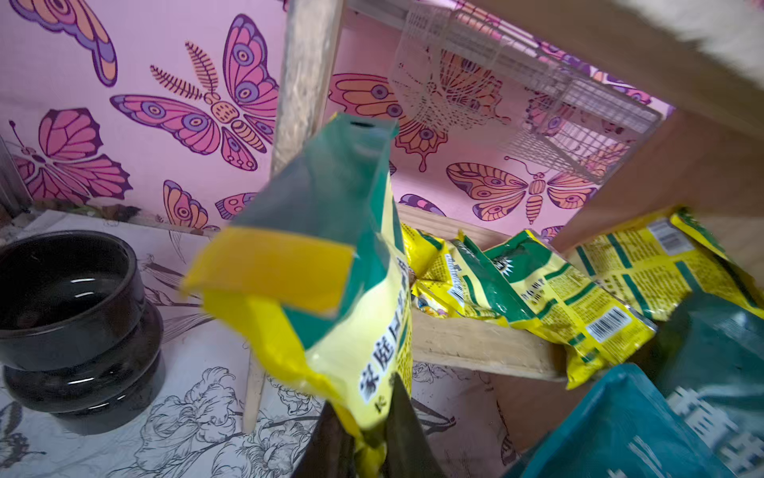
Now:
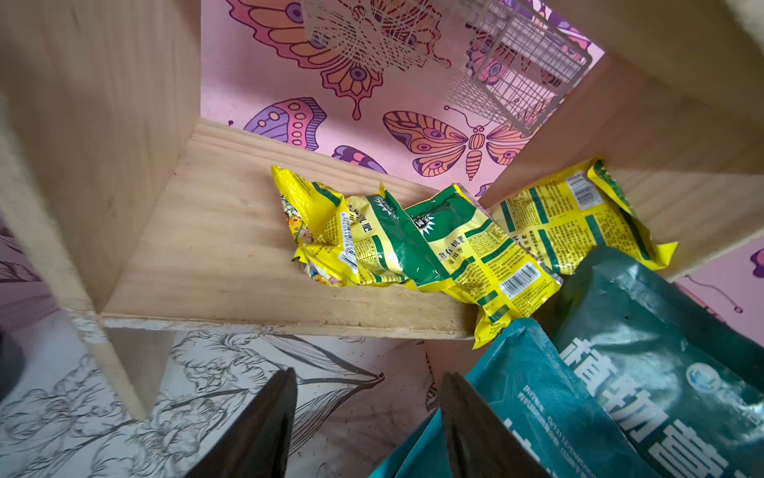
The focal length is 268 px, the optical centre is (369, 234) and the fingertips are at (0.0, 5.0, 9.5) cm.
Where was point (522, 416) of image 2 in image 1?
[637, 469]
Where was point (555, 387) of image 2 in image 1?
[670, 442]
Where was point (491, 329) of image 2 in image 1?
[585, 369]
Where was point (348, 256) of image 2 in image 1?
[457, 290]
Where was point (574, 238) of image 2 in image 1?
[664, 283]
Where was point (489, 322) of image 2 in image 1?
[582, 362]
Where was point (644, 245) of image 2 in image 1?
[749, 293]
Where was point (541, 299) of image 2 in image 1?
[635, 345]
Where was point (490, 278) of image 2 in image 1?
[575, 320]
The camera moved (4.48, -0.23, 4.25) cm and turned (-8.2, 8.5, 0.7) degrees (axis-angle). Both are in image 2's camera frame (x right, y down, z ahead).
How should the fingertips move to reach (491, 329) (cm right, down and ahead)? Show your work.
In image 1: (585, 369)
Lens distortion: small
Corrected for the turn = (585, 369) rotated by (8.2, -8.5, -0.7) degrees = (518, 312)
Shift in x = 518 - 491 = 27 px
Pixels from centre = 518 - 369 = 149 px
Depth = (focal length × move right - pixels from centre × move ahead) / shift = (268 × 4.48 - 149 × 4.25) / 27 = (1200.64 - 633.25) / 27 = 567.39 / 27 = 21.0 cm
Right of the camera ≈ 9.6 cm
Down from the camera ≈ 7.0 cm
Offset = (right, down, depth) - fingertips = (9.6, 7.0, 21.0) - (0.0, 5.0, 9.5) = (9.6, 2.0, 11.5) cm
Would closing now pinch that exact spot? no
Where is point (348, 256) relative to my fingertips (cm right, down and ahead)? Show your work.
In image 1: (457, 290)
Lens distortion: small
Corrected for the turn = (457, 290) rotated by (8.2, -8.5, -0.7) degrees = (414, 249)
Shift in x = 414 - 348 = 66 px
Pixels from centre = 414 - 369 = 45 px
Depth = (focal length × move right - pixels from centre × move ahead) / shift = (268 × 4.48 - 45 × 4.25) / 66 = (1200.64 - 191.25) / 66 = 1009.39 / 66 = 15.3 cm
Right of the camera ≈ -1.2 cm
Down from the camera ≈ 1.1 cm
Offset = (right, down, depth) - fingertips = (-1.2, 1.1, 15.3) - (0.0, 5.0, 9.5) = (-1.2, -3.9, 5.8) cm
Would closing now pinch that exact spot? no
